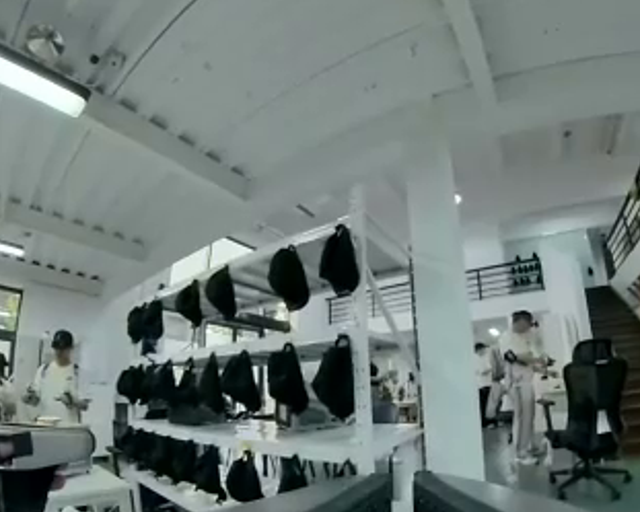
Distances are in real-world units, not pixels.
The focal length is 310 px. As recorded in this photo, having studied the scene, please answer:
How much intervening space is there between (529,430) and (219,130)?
3706 millimetres

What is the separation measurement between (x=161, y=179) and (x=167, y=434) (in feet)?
6.457

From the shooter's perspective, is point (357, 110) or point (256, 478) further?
point (357, 110)

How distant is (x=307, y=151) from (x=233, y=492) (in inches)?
83.18

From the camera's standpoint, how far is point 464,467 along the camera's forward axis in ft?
3.308

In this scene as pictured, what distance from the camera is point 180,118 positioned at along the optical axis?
2.047m

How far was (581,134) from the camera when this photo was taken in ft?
15.508

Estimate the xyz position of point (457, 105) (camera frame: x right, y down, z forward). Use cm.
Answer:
(74.8, -91.3, 167.3)

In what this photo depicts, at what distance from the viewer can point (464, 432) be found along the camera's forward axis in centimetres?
107.0

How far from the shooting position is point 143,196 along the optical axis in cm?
285.6

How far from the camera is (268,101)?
76.90 inches

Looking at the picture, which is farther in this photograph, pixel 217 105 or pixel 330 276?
pixel 217 105

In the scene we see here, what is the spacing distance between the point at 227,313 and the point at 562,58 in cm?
219.5

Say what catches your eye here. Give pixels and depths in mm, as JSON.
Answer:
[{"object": "pillar", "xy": [443, 325], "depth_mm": 1292}]

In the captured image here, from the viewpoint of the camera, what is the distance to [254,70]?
1749mm

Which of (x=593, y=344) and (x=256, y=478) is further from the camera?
(x=593, y=344)

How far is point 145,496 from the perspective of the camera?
2152 mm

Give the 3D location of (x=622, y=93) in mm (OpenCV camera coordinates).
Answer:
(1473, -971, 1108)
